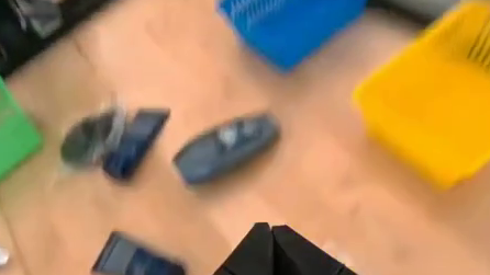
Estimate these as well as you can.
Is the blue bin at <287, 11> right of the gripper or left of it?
right
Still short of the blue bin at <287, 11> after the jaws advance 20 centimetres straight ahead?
Yes.
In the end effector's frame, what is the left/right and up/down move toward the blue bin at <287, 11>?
5.6 centimetres to the right; 9.5 centimetres up.
